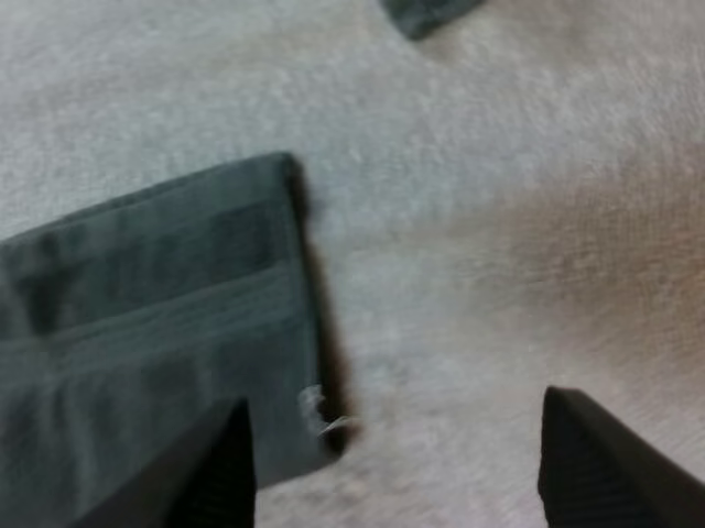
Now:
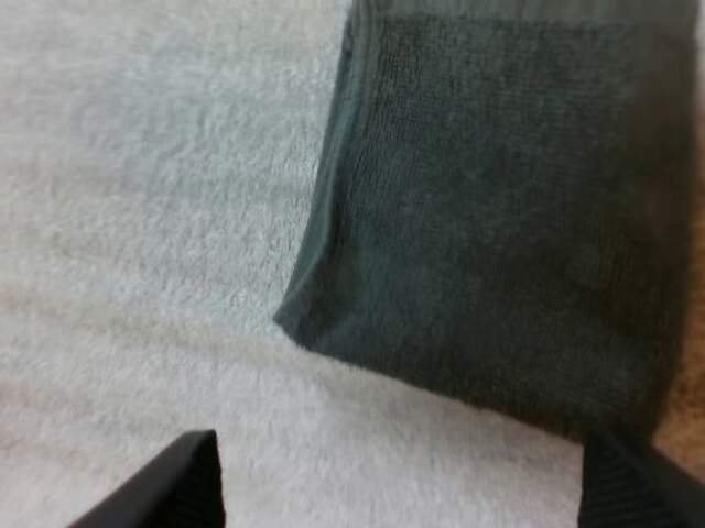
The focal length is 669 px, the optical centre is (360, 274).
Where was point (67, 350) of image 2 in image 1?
out of view
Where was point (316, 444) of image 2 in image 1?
out of view
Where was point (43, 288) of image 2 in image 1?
out of view
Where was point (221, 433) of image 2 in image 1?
out of view
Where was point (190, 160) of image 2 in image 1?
out of view
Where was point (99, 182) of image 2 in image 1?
out of view
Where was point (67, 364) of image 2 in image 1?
out of view
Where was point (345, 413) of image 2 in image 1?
out of view
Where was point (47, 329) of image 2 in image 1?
out of view
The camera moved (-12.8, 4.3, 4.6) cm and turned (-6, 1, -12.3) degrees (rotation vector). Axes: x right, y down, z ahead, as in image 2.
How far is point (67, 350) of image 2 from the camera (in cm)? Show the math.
Same point in image 1: out of view, so can't triangulate
Estimated depth ≈ 31.4 cm
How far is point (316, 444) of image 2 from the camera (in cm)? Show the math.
Same point in image 1: out of view, so can't triangulate
Estimated depth ≈ 27.7 cm
